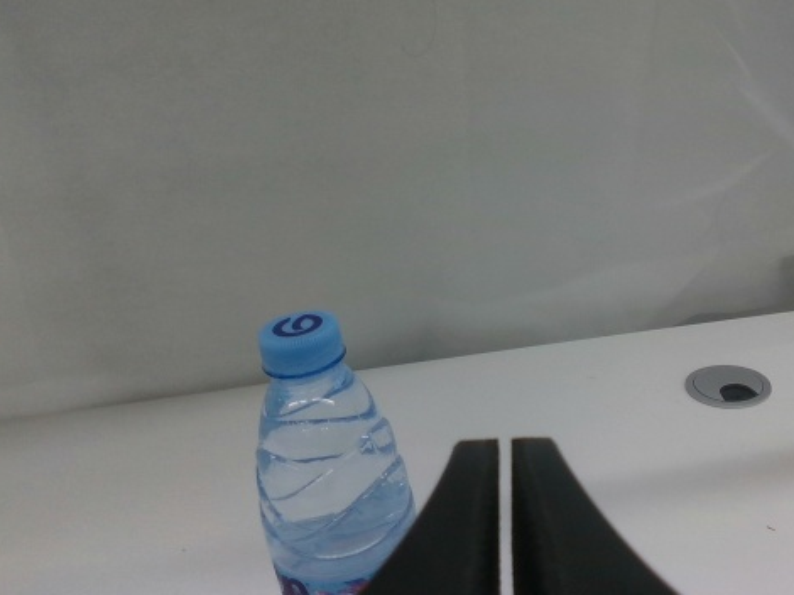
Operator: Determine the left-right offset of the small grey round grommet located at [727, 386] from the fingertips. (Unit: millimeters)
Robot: Right 164 mm.
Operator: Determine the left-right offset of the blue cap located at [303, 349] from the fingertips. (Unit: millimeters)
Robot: Left 70 mm.
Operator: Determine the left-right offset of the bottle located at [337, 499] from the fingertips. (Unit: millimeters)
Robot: Left 60 mm.
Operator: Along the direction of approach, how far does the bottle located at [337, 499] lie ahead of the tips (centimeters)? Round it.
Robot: About 14 cm.
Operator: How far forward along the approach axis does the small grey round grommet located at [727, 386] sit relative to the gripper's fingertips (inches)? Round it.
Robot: About 15 in.
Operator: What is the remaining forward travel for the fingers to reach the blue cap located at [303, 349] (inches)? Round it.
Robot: About 6 in.
